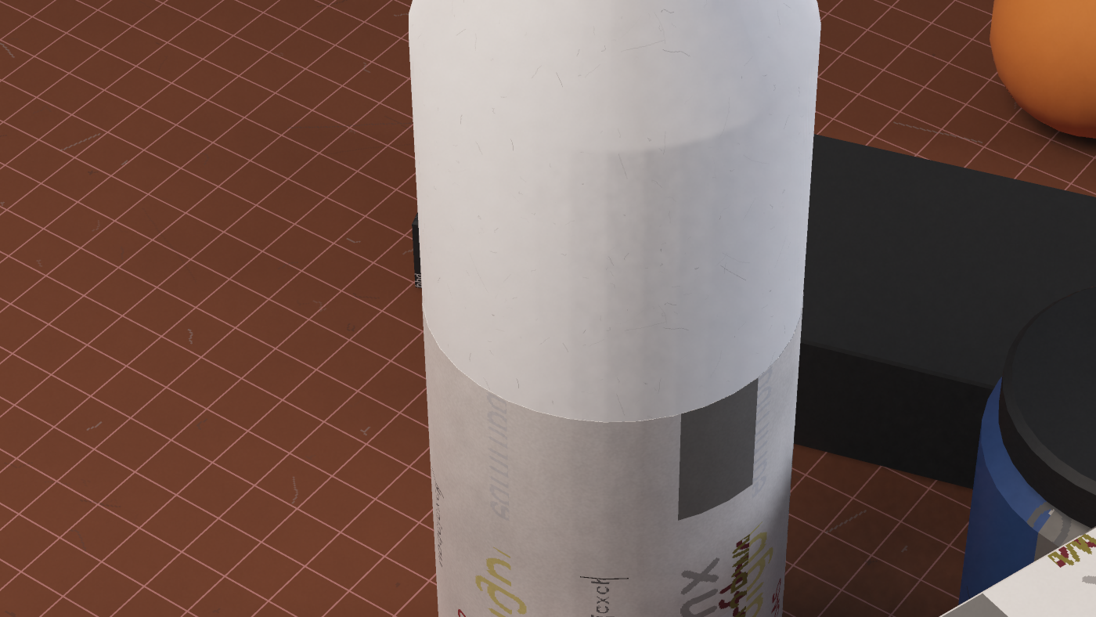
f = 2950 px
- I need to know which of the spot at 1045,214 and the spot at 486,501 is farther from the camera.
= spot at 1045,214
- Camera distance of the spot at 913,247 (inches)? Digits only.
= 33.9
- closer to camera: the spot at 420,37 or the spot at 882,598?
= spot at 420,37
- Tell me the distance from the viewpoint to the spot at 536,411. In inches, please. Digits only.
= 25.7
- Find the depth of the spot at 181,297. In inches, please. Digits only.
= 35.9
- How far are the spot at 913,247 and the spot at 536,411 from each other (inches)? Digits only.
= 9.4
- I'd like to know the distance between the spot at 882,598 and the spot at 420,37. In inches, please. Digits only.
= 10.6
